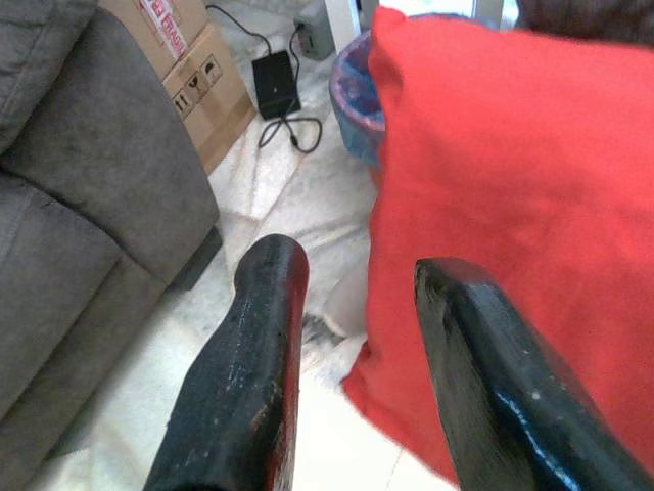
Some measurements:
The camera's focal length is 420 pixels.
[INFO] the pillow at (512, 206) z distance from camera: 26.3cm
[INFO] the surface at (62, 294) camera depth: 51.7cm
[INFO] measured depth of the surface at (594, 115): 22.2cm
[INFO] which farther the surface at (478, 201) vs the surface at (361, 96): the surface at (361, 96)
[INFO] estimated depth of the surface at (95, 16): 46.3cm
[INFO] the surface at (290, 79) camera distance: 97.5cm
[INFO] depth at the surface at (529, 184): 25.0cm
